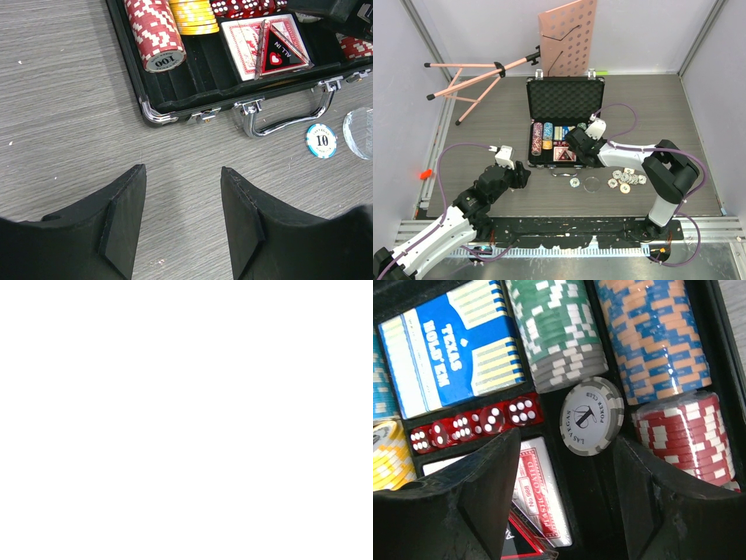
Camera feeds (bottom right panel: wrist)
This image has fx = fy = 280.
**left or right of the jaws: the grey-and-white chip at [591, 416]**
It's right for the grey-and-white chip at [591, 416].

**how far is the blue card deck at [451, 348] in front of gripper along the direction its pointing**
I'd say 5.0 cm.

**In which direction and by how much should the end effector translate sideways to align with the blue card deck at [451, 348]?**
That's 6.9 cm to the left.

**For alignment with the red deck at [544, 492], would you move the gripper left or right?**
Left, judging by the image.

